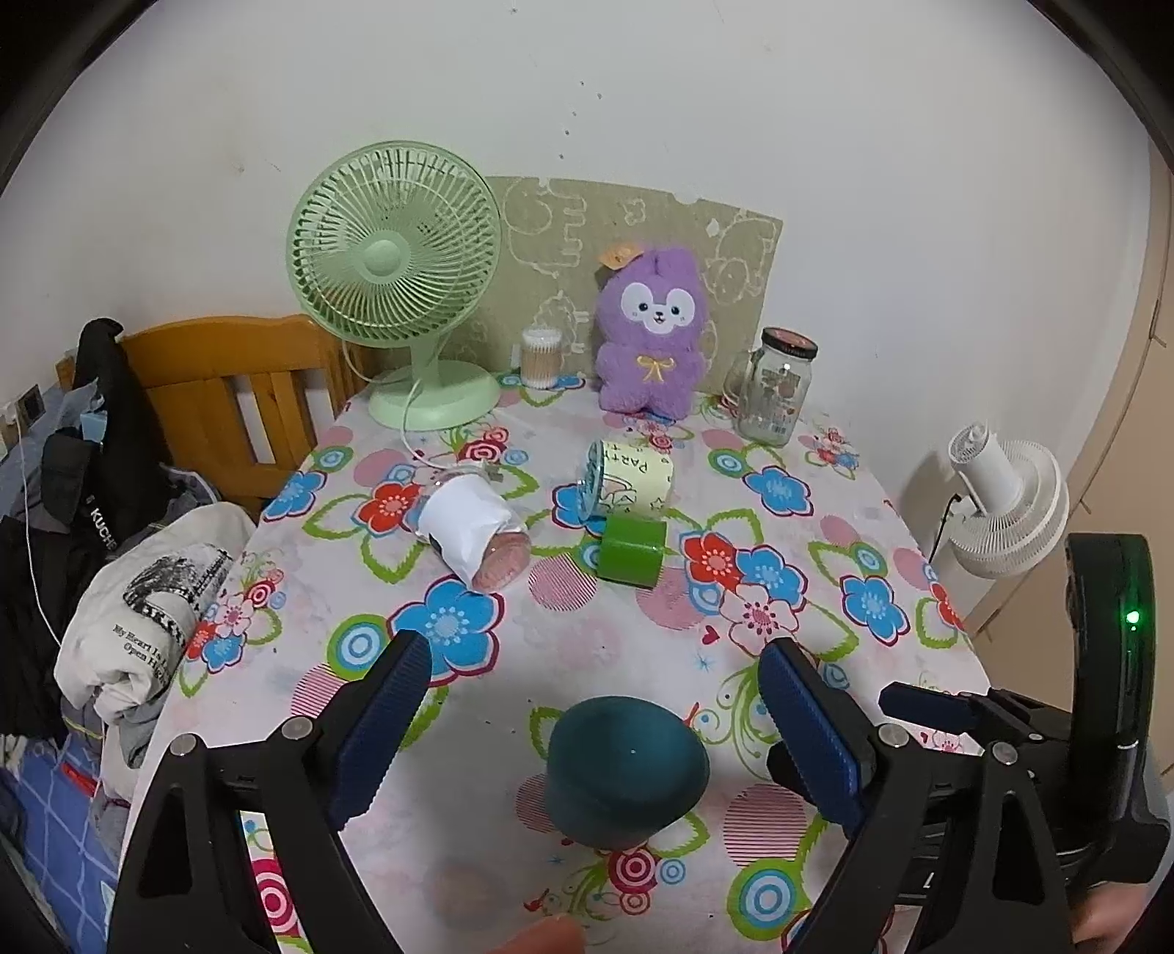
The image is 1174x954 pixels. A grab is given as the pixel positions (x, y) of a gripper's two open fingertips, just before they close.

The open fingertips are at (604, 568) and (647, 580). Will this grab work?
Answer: No

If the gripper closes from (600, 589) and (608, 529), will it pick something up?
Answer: Yes

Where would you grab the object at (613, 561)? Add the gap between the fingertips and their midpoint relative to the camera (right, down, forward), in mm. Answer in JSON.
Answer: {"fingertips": [[582, 560], [672, 557]], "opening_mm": 73, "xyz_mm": [29, 36, 352]}

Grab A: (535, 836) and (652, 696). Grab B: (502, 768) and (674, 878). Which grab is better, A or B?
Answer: A

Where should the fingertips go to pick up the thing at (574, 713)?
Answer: [[536, 727], [706, 820]]

